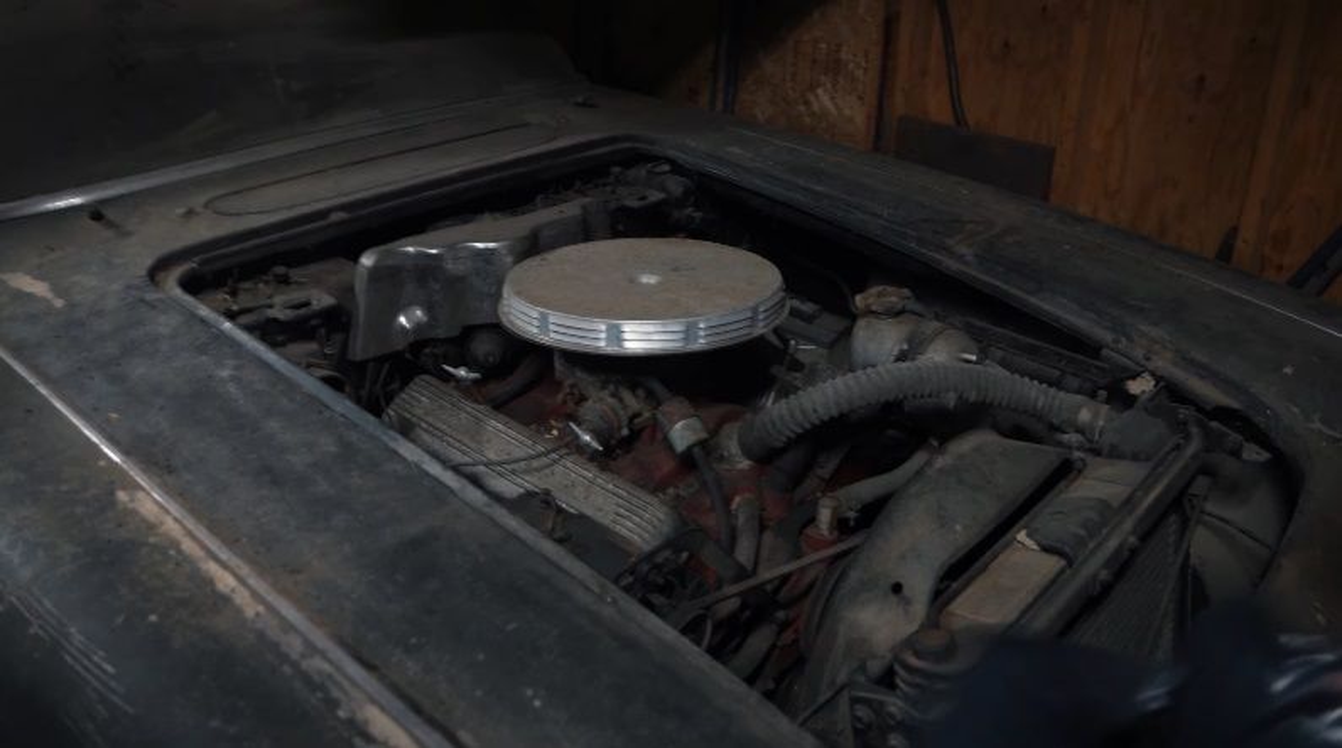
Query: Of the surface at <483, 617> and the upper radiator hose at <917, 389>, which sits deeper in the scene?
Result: The upper radiator hose at <917, 389>.
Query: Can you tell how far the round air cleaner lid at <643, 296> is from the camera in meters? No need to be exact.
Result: 2.3 m.
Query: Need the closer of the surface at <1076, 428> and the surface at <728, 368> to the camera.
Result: The surface at <1076, 428>.
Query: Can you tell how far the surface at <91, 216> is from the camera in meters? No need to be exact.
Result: 2.5 m.
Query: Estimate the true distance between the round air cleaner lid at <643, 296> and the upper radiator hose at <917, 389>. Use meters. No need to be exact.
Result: 0.4 m.
